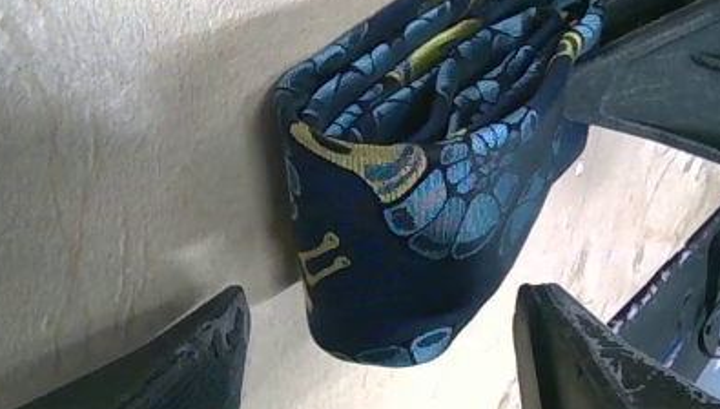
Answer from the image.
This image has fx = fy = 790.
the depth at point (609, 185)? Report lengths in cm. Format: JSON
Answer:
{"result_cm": 31.0}
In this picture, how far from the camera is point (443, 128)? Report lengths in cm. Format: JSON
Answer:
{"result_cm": 16.0}
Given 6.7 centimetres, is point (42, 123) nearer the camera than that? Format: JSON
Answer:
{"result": false}
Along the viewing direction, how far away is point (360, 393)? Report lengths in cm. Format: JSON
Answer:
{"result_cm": 21.5}
